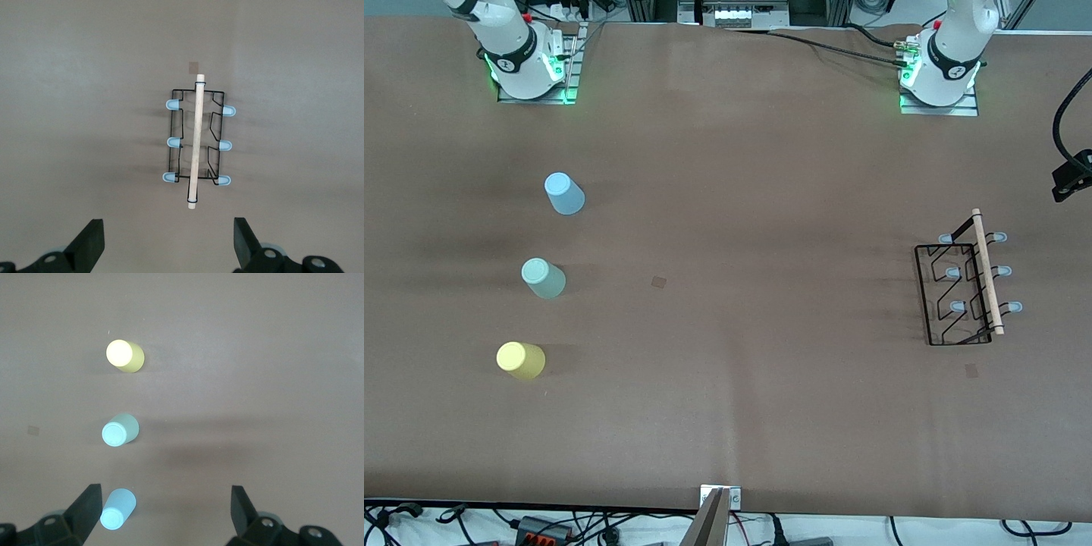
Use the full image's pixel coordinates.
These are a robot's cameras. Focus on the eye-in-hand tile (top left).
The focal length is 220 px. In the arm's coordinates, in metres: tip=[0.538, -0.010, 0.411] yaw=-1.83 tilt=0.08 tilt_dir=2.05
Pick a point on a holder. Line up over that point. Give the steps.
Holder: at (175, 142)
Going straight down, the gripper lands at: (189, 140)
Offset right in the picture ≈ -0.031 m
Offset up in the picture ≈ 0.003 m
Picture right, in the arm's axes = (cos(yaw), sin(yaw)) = (cos(-1.83), sin(-1.83)) = (-0.256, -0.967)
Picture up, in the arm's axes = (-sin(yaw), cos(yaw)) = (0.967, -0.256)
Move = offset right · picture right + offset up · picture up = -0.031 · (-0.256, -0.967) + 0.003 · (0.967, -0.256) = (0.011, 0.029) m
New position = tip + move = (0.538, -0.010) + (0.011, 0.029) = (0.549, 0.019) m
Distance to move = √(0.011² + 0.029²) = 0.031 m
Lined up before the move (within 0.02 m)? 0.031 ≥ 0.02, so no
